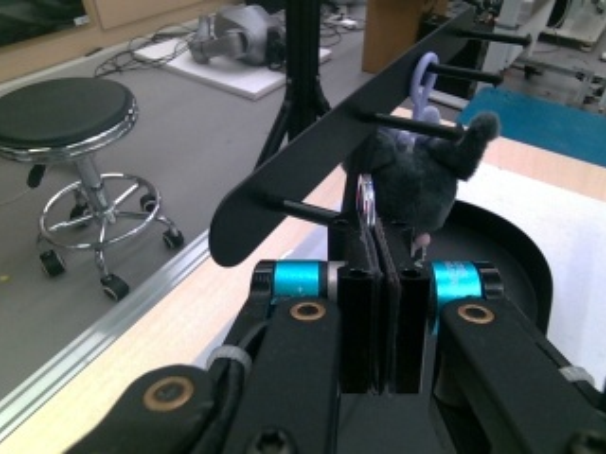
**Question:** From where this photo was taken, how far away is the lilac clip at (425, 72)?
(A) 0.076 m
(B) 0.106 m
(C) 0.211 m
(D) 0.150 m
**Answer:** C

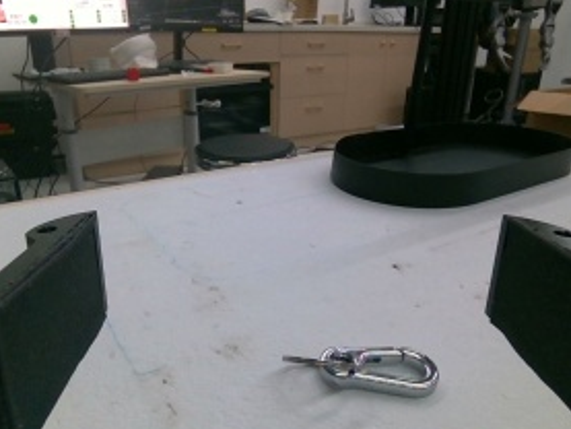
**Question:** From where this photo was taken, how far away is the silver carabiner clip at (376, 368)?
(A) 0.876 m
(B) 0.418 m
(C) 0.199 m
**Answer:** C

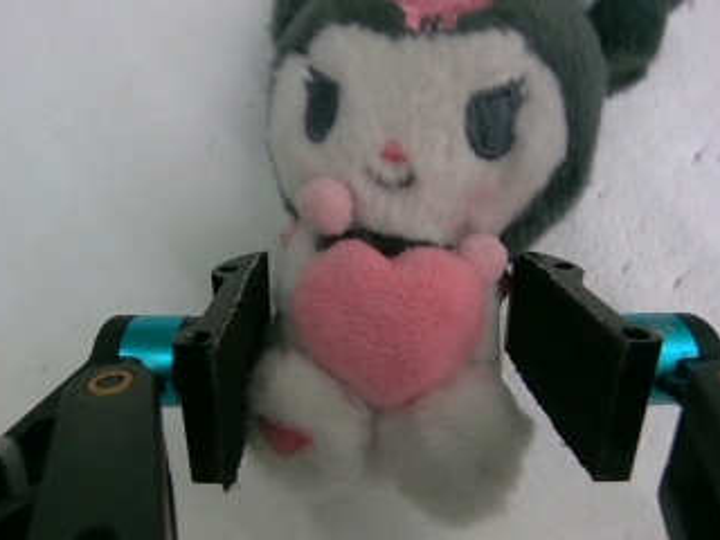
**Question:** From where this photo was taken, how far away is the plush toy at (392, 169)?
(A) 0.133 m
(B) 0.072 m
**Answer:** B

